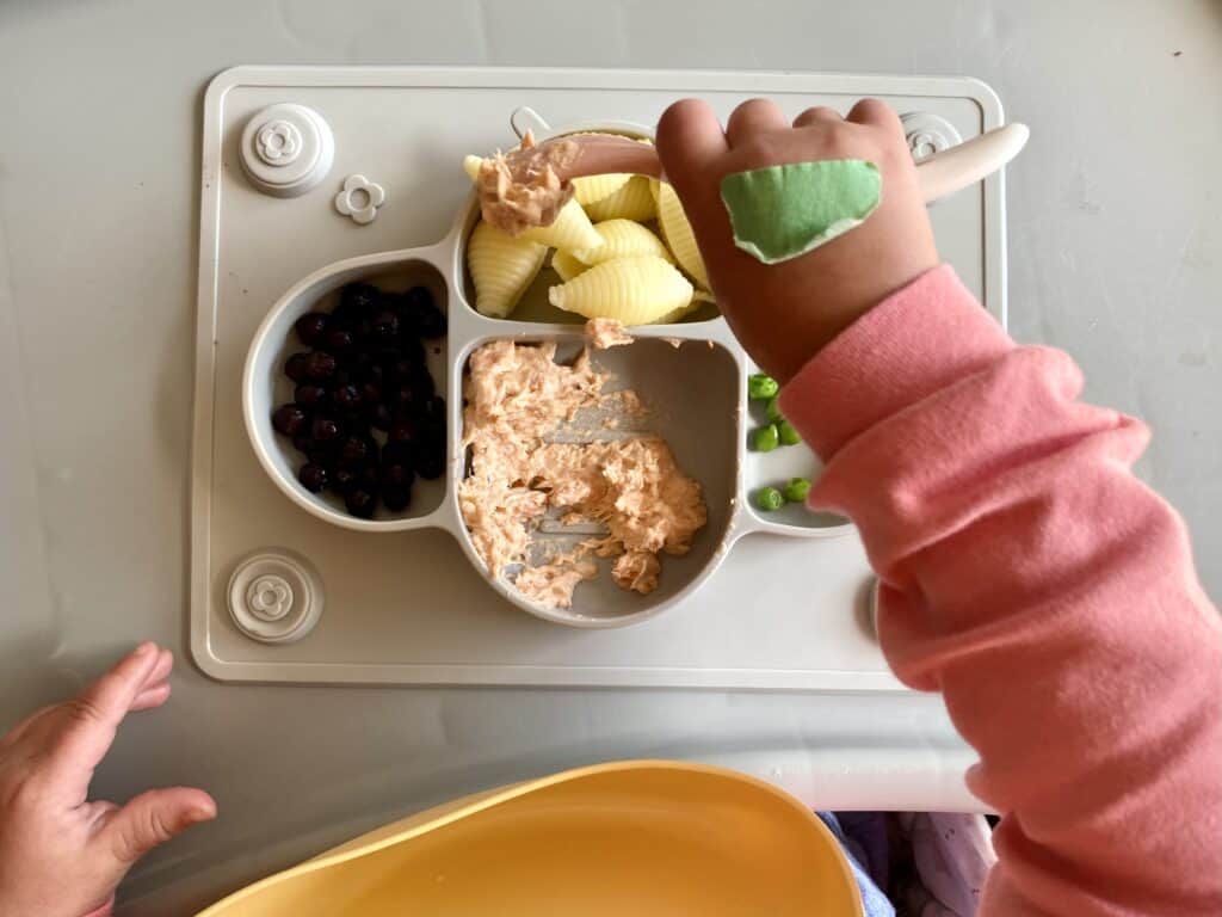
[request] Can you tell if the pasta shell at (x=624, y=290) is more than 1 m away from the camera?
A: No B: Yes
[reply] A
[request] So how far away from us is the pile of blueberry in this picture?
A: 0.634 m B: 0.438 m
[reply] B
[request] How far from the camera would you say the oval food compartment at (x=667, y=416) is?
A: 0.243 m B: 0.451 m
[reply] B
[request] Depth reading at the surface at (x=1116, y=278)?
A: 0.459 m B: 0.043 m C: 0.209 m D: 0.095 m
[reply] A
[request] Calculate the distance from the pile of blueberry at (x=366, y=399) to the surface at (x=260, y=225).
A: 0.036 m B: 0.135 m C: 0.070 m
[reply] C
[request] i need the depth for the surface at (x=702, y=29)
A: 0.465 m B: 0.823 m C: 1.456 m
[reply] A
